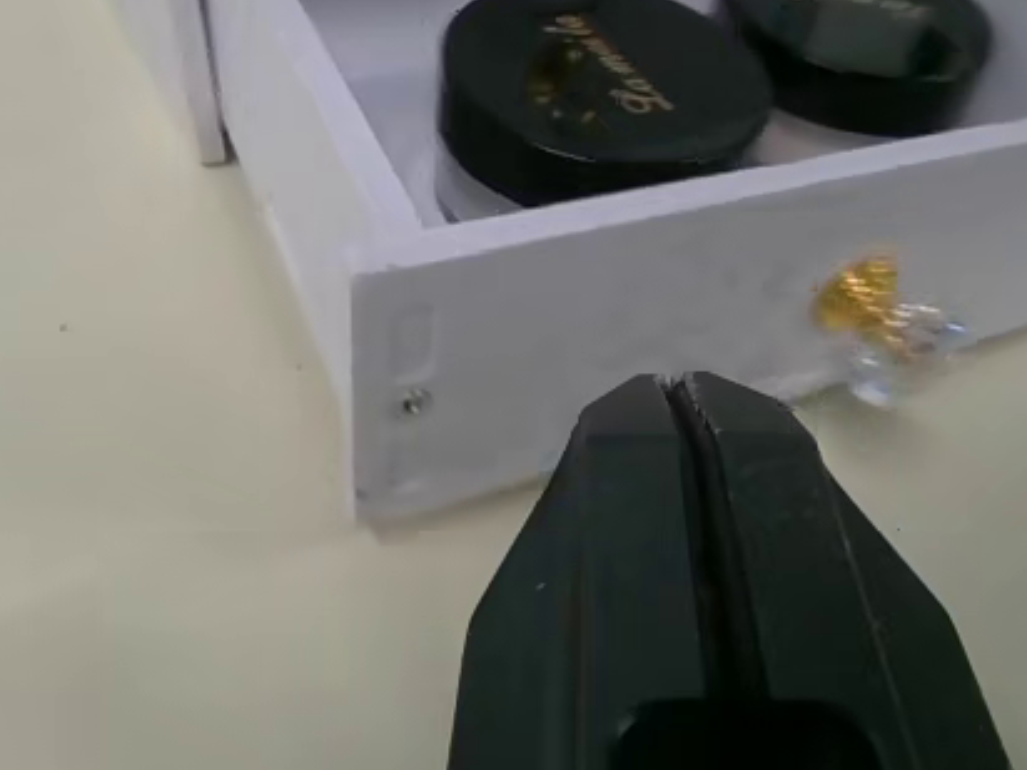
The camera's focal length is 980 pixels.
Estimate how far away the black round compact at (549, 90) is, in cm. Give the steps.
Actual size ≈ 5.2 cm
Opposite edges: (440, 110), (749, 54)
Size in pixels = √((749 − 440)² + (110 − 54)²) = 314 px
Depth = focal length × actual size ÷ size in pixels = 980 × 5.2 ÷ 314 = 16.2 cm
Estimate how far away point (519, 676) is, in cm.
6.0
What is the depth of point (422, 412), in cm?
12.9
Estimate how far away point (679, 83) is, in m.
0.156
